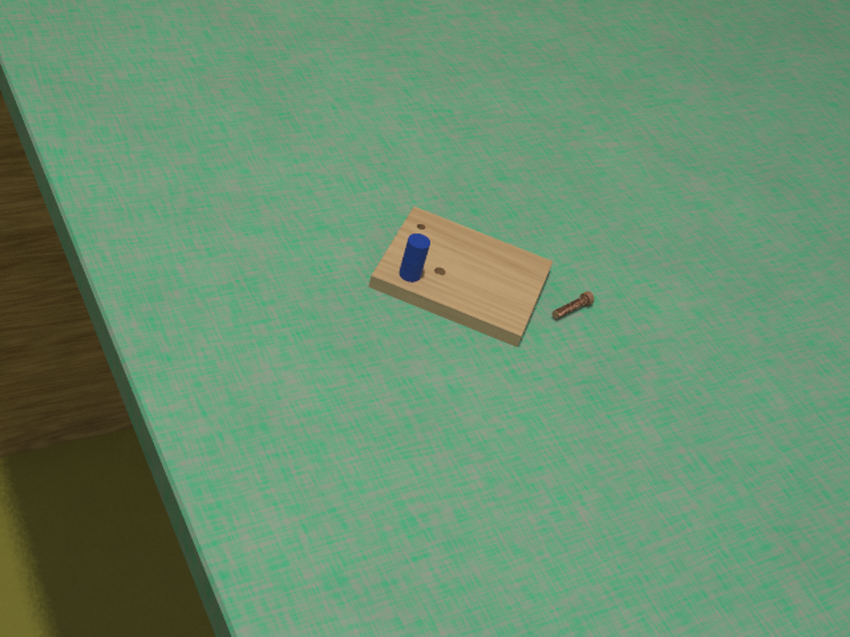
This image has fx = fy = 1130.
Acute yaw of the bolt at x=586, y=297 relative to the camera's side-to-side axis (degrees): 41°
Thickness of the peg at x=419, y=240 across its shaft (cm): 1.5 cm
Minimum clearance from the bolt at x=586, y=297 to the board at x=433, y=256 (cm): 1.2 cm
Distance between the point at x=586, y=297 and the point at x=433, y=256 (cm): 10.8 cm
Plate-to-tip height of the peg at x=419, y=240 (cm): 2.9 cm
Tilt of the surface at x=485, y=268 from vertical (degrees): 90°
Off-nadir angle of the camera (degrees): 47°
